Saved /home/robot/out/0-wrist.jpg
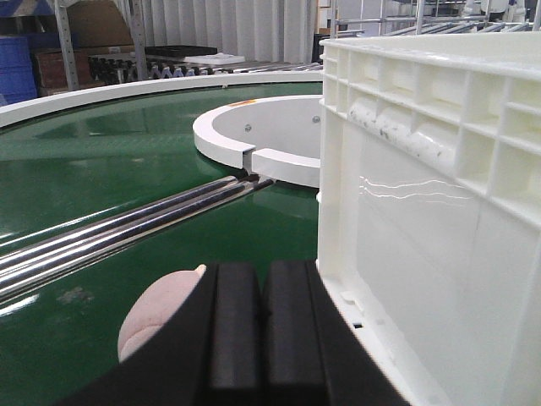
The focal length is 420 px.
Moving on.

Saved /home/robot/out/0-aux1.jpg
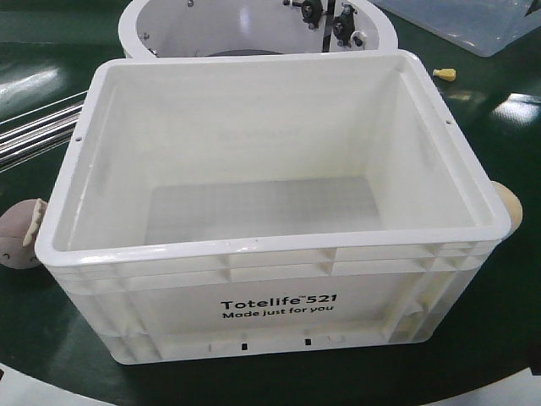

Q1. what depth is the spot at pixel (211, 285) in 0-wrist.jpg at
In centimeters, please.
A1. 9.8 cm.

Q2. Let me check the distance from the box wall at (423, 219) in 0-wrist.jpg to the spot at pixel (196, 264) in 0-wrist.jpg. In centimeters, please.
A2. 27.7 cm.

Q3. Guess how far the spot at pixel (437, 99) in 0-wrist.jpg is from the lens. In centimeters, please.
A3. 21.9 cm.

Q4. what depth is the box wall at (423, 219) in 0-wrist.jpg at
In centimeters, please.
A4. 24.0 cm.

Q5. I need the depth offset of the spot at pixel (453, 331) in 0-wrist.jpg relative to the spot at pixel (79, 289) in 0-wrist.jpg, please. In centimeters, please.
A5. -19.2 cm.

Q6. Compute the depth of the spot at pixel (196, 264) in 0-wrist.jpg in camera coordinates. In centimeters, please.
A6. 45.3 cm.

